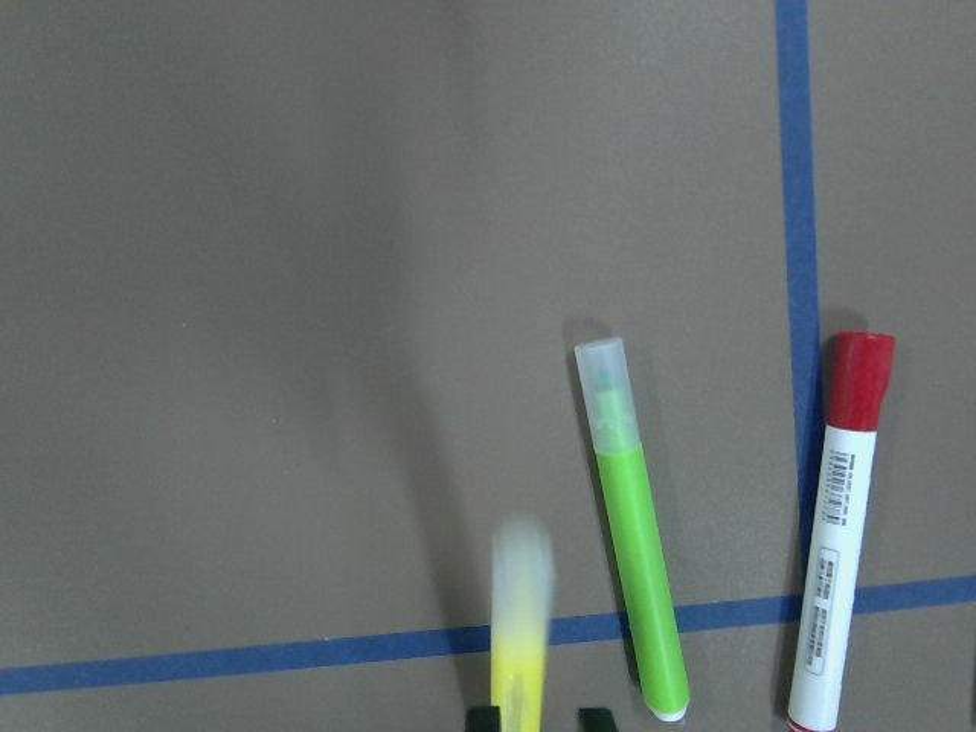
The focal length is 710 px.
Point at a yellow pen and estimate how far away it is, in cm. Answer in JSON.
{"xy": [519, 626], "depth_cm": 25.0}
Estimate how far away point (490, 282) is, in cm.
23.0
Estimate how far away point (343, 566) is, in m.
0.245
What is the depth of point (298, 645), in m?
0.249
